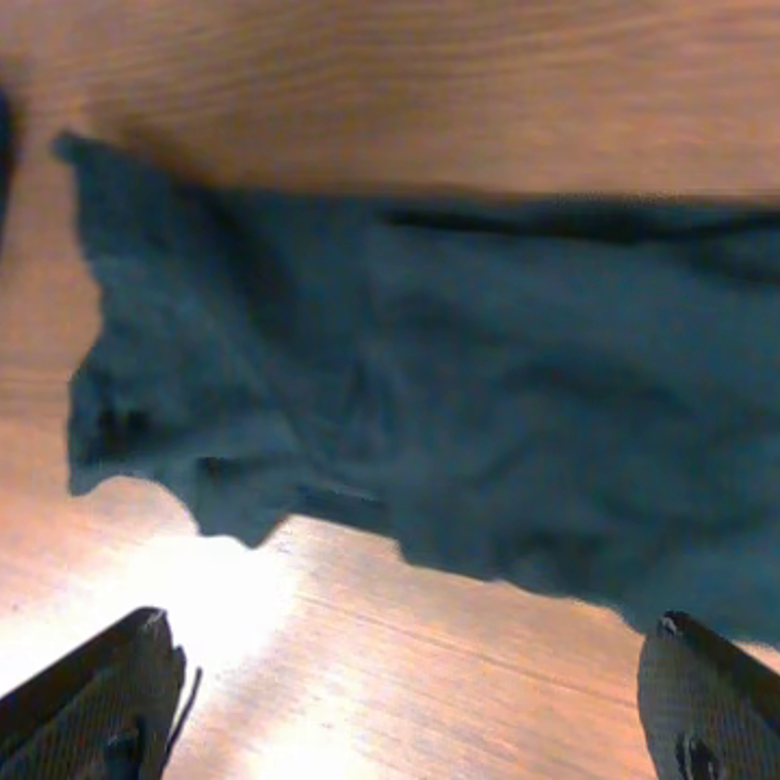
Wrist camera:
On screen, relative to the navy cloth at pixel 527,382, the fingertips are lower.
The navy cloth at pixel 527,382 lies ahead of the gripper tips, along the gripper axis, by 16cm.
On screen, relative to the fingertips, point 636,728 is lower.
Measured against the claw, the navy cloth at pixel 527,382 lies right.
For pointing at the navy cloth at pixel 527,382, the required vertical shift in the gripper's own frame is down.
